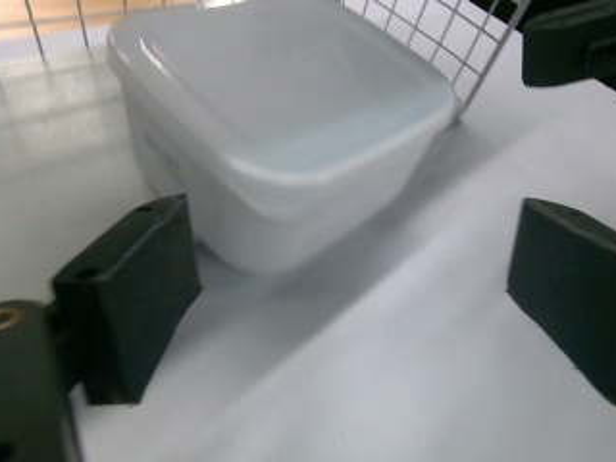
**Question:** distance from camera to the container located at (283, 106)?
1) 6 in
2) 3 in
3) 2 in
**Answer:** 1) 6 in

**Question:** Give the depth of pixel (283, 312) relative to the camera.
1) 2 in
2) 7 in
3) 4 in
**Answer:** 2) 7 in

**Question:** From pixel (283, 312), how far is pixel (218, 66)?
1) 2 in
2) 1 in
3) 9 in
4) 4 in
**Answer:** 4) 4 in

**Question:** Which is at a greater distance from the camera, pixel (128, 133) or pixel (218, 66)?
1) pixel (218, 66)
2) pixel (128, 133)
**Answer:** 2) pixel (128, 133)

